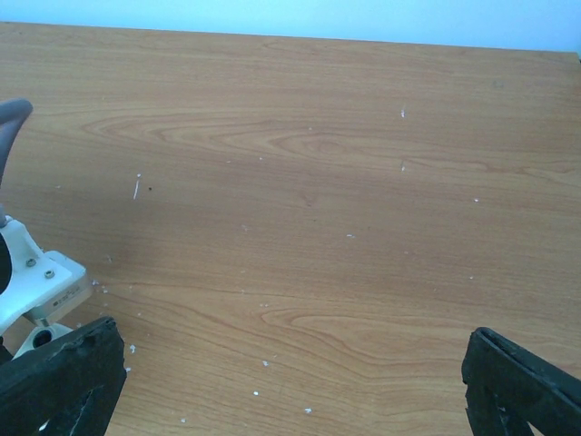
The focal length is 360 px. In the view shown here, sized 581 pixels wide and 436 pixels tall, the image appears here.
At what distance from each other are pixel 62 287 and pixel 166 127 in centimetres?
24.3

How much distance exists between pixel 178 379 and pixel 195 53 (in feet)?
1.362

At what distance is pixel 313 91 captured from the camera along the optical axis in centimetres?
43.8

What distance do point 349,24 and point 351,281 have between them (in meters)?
0.356

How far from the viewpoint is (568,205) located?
339mm

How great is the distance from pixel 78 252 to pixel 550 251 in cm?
44.7

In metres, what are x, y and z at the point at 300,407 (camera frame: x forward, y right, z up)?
(0.271, 0.008, -0.147)

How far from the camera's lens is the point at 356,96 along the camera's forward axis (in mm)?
428

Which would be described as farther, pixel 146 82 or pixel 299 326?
pixel 146 82

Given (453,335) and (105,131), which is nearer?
(453,335)

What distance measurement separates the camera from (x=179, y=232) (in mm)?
354

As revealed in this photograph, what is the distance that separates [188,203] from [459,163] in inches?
11.31

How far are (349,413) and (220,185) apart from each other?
0.801ft

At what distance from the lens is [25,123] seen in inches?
17.52

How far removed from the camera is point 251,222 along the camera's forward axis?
0.354 m

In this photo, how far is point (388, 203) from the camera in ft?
1.158

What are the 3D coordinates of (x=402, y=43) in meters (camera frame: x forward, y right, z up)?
(0.472, 0.151, 0.232)

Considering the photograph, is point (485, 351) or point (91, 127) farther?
point (91, 127)

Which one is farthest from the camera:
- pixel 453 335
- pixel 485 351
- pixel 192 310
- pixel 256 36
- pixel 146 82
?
pixel 256 36

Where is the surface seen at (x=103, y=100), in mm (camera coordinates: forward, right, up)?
(457, -242, 150)

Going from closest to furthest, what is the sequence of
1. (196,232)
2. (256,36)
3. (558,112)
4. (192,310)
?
1. (192,310)
2. (196,232)
3. (558,112)
4. (256,36)

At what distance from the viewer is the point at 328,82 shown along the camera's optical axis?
0.443m

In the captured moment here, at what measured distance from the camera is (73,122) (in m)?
0.441
